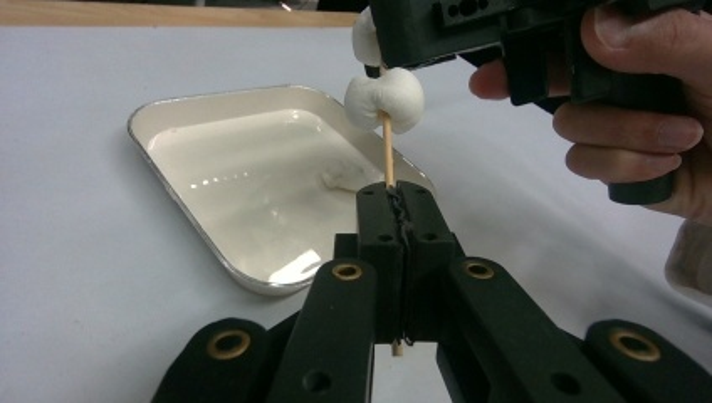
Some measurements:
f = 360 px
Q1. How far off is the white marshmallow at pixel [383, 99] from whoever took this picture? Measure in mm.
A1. It's roughly 128 mm from the lens.

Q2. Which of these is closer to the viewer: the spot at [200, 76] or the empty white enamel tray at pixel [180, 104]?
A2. The nearer one is the empty white enamel tray at pixel [180, 104].

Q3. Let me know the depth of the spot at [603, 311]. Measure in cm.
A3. Roughly 24.2 cm from the viewpoint.

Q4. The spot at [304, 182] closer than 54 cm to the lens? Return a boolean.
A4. True

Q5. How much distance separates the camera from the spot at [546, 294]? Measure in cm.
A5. Maybe 23.5 cm.

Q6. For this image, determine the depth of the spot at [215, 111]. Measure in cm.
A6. 24.4 cm, roughly.

